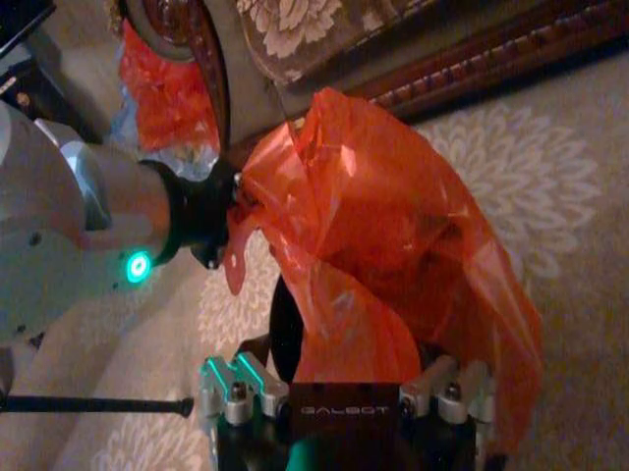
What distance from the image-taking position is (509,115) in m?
0.713

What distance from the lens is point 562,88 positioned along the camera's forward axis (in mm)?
674

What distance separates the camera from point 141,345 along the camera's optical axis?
923 millimetres

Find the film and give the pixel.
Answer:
(383, 244)

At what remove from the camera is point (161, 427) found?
2.332 feet

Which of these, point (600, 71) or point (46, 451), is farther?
point (46, 451)

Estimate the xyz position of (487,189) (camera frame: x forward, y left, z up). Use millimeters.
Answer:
(638, -341, 78)

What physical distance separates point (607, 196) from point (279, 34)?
0.624 metres

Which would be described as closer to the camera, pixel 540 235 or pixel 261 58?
pixel 540 235

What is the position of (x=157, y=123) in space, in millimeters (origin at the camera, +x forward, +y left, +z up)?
(1046, 529, 293)

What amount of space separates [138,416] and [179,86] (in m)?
0.740

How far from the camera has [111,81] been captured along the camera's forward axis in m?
1.899

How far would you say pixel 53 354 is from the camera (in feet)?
3.767

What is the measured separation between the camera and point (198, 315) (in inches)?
34.63

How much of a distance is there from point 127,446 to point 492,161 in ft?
3.090

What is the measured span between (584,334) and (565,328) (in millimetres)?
21

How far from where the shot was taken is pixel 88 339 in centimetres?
108.0

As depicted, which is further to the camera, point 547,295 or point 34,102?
point 34,102
